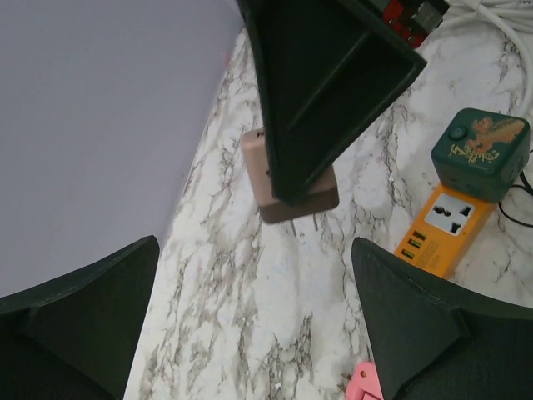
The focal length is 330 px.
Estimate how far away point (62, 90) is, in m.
0.474
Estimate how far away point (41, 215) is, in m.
0.459
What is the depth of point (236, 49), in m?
0.721
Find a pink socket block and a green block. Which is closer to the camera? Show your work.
Pink socket block: pixel (363, 387), depth ≈ 31.3 cm
Green block: pixel (480, 154), depth ≈ 26.1 cm
Comparison: 26.1 < 31.3
Closer: green block
